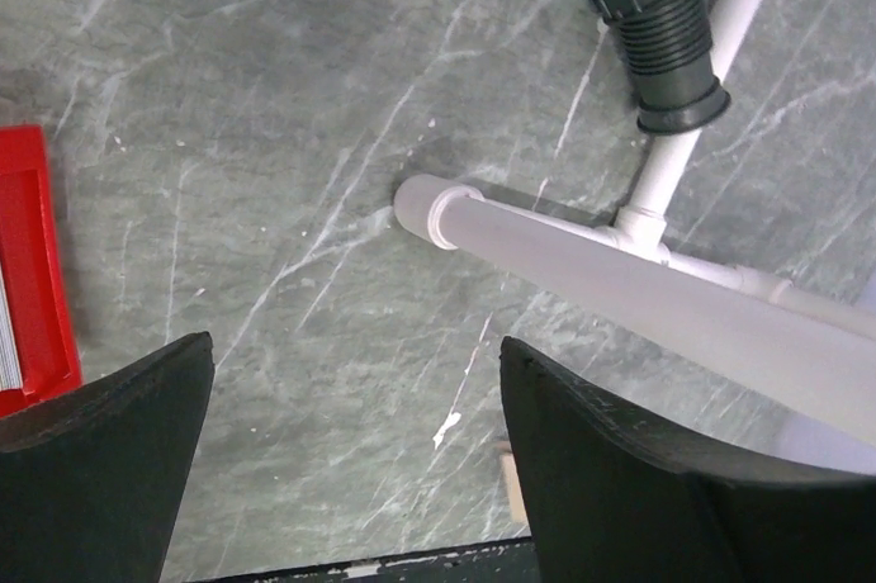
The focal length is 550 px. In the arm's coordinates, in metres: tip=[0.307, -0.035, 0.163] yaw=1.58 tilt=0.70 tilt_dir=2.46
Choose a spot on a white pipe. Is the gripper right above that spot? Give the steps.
White pipe: at (819, 368)
Spot straight below the gripper: (220, 220)
Error right in the image ≈ 0.100 m
Error up in the image ≈ 0.001 m
Image right, in the arm's axes = (cos(yaw), sin(yaw)) = (cos(1.58), sin(1.58)) = (-0.009, 1.000)
Image up, in the arm's axes = (-sin(yaw), cos(yaw)) = (-1.000, -0.009)
Move = error right × image right + error up × image up = 0.100 × (-0.009, 1.000) + 0.001 × (-1.000, -0.009) = (-0.002, 0.100) m
Goal = tip + move = (0.307, -0.035) + (-0.002, 0.100) = (0.305, 0.065) m
Distance to move = √((-0.002)² + 0.100²) = 0.100 m
Lined up (within 0.02 m)? 0.100 ≥ 0.02, so no
